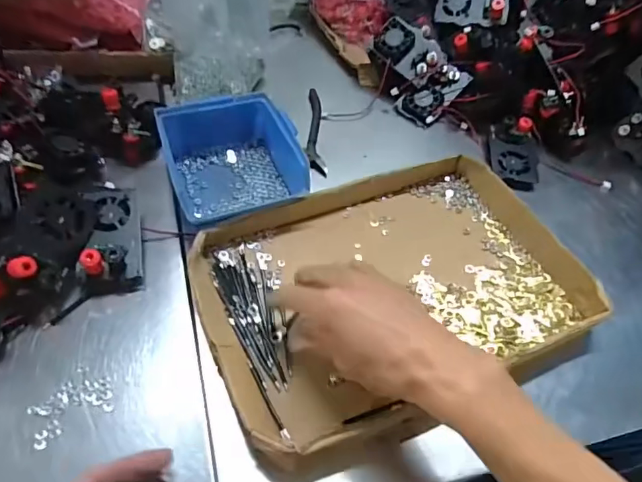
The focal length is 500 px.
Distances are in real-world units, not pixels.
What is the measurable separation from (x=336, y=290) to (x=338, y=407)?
0.348 ft

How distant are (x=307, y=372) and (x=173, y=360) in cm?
11.0

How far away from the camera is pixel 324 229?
1.646 feet

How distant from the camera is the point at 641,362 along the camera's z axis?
17.55 inches

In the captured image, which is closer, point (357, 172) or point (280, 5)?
point (357, 172)

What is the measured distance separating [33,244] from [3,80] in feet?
0.726

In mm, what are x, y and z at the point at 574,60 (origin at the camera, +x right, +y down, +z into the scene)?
(317, -225, 626)

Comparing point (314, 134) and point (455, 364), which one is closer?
point (455, 364)

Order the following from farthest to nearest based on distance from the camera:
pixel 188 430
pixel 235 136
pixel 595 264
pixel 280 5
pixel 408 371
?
pixel 280 5 > pixel 235 136 > pixel 595 264 > pixel 188 430 > pixel 408 371

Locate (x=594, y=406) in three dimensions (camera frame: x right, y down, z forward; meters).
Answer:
(0.232, 0.140, 0.420)

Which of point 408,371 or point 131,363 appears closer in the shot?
point 408,371

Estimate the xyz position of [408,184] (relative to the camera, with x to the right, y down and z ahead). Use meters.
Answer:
(0.096, -0.061, 0.547)

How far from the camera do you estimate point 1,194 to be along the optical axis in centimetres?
41.0

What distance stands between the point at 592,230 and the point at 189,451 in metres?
0.460

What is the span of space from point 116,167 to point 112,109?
6.0 centimetres

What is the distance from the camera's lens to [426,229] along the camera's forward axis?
51.6 centimetres

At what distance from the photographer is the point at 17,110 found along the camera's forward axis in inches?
20.57

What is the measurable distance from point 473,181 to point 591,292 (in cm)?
16.8

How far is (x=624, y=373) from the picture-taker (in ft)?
1.439

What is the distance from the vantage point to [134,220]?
0.456 metres

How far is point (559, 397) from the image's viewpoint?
421 millimetres

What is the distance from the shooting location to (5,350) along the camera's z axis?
38.5cm

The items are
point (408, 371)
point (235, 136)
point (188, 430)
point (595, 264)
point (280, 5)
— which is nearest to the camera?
point (408, 371)
